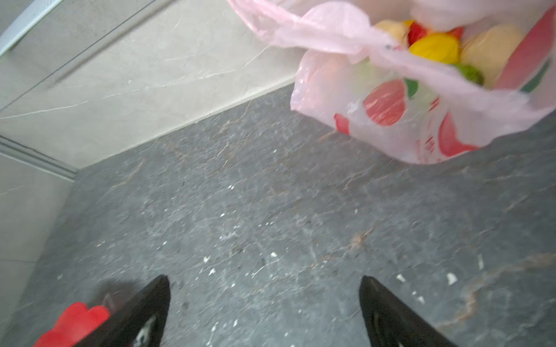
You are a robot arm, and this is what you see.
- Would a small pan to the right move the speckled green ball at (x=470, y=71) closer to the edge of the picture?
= no
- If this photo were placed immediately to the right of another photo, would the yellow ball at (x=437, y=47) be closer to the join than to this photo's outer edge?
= no
